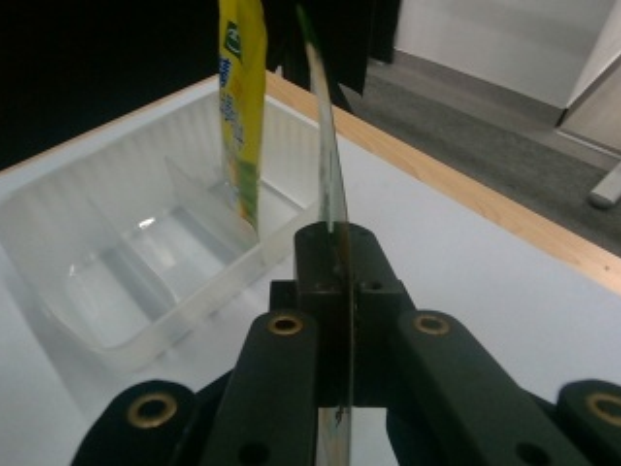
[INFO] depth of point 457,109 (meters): 1.709
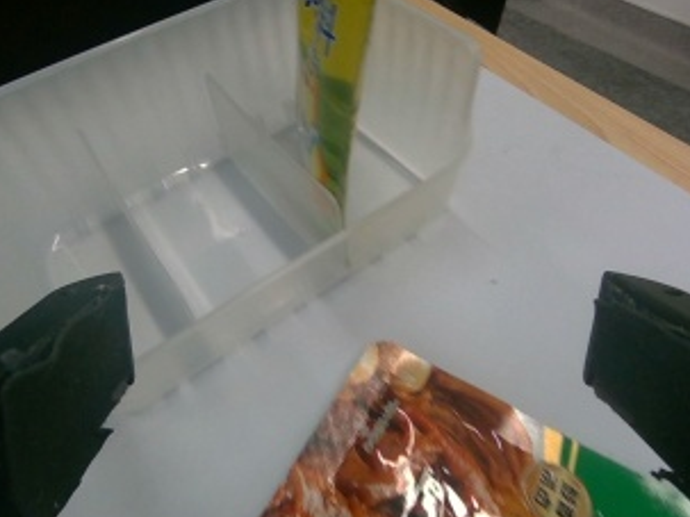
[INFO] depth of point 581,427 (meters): 0.218
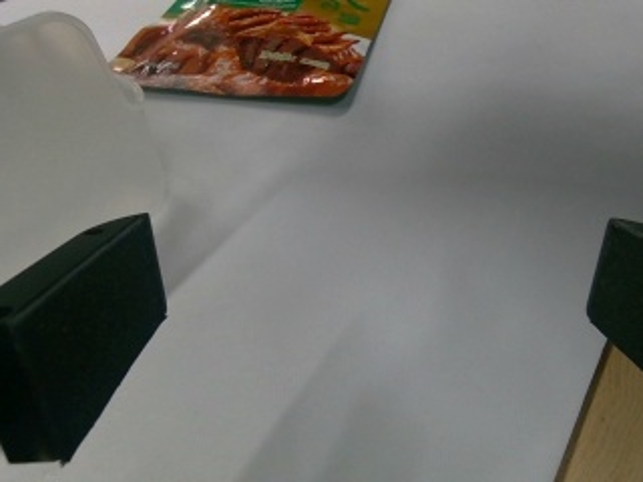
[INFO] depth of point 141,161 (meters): 0.180
